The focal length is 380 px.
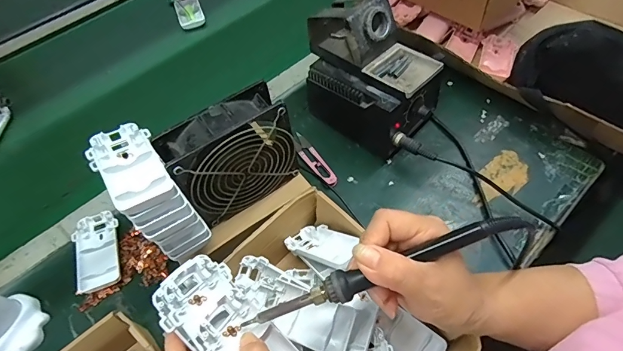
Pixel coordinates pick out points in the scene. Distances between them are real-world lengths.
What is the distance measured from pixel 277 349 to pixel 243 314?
0.040 m

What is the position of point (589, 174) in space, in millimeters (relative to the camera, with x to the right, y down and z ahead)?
(354, -1, 476)

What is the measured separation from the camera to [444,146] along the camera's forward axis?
515mm

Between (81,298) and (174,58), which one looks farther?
(174,58)

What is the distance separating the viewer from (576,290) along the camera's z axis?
31.3 centimetres

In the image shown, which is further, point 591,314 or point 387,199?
point 387,199

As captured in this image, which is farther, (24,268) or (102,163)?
(24,268)

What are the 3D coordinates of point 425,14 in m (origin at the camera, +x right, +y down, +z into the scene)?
(0.194, -0.273, 0.638)

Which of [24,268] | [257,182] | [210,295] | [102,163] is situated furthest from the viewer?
[24,268]

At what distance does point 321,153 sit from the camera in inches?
20.26

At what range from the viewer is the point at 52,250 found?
0.458 m

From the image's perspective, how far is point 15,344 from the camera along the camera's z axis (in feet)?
1.286

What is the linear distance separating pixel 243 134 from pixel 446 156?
292mm

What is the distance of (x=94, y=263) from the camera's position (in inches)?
17.14

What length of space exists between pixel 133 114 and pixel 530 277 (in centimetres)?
59.5

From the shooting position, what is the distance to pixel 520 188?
1.549 feet

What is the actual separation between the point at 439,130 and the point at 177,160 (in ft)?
1.194

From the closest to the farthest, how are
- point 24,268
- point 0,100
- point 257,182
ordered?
point 257,182 < point 24,268 < point 0,100

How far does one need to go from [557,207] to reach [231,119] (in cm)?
39.6

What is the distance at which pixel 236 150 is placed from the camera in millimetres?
349

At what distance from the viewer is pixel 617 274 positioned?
32.5 centimetres

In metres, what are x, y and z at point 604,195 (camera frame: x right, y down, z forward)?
(0.410, 0.028, 0.525)

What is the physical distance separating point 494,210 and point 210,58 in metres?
0.540
